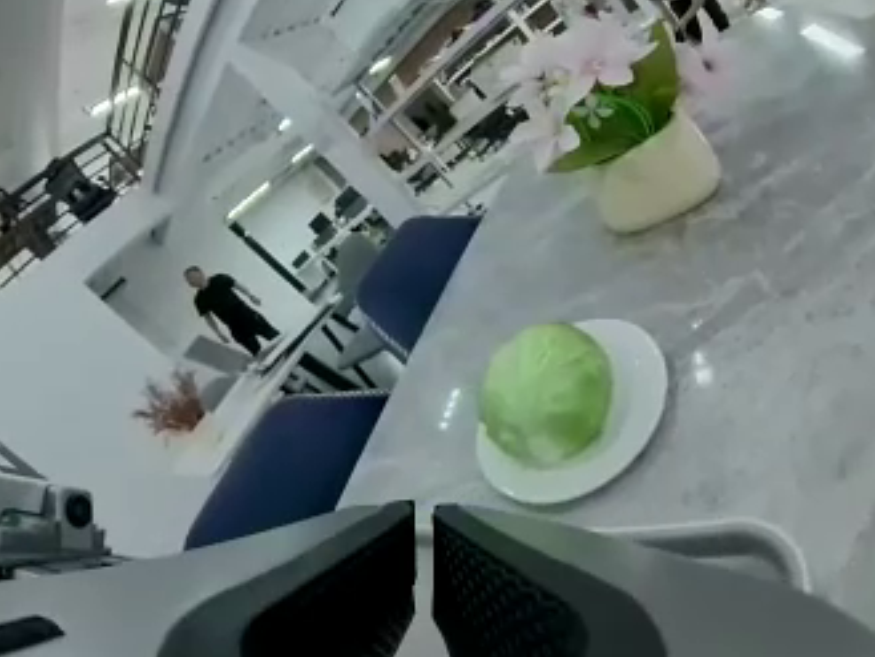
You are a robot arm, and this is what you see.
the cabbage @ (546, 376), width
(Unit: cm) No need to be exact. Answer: Something like 8cm.
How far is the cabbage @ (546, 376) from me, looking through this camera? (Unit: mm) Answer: Estimated at 237mm.
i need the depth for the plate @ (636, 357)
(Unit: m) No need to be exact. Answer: Somewhere near 0.26m.
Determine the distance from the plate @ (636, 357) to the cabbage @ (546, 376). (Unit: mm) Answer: Roughly 80mm in a straight line.
